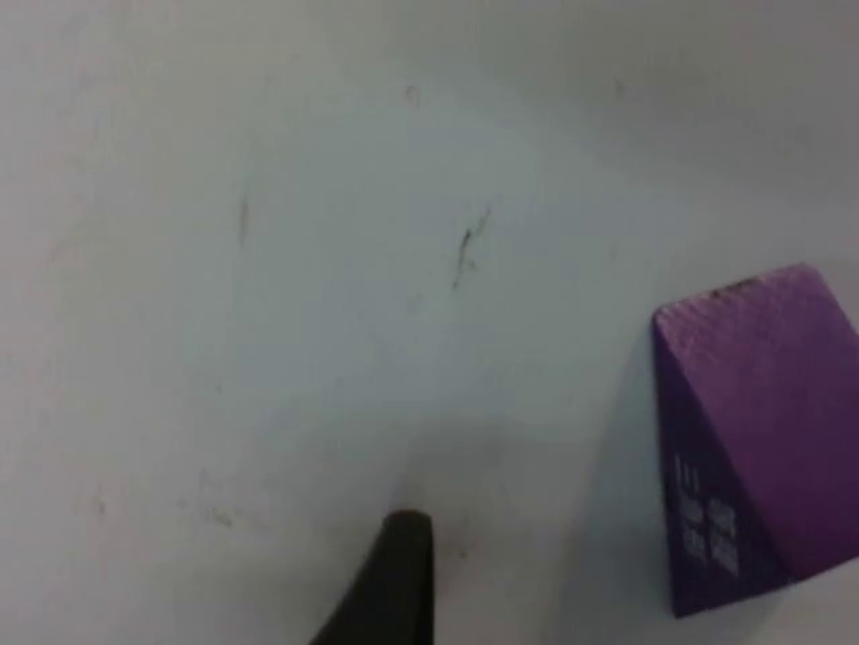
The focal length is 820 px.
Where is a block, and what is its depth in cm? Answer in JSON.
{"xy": [752, 444], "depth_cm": 12.1}
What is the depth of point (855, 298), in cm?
13.3
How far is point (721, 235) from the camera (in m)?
0.120
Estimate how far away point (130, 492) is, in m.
0.104
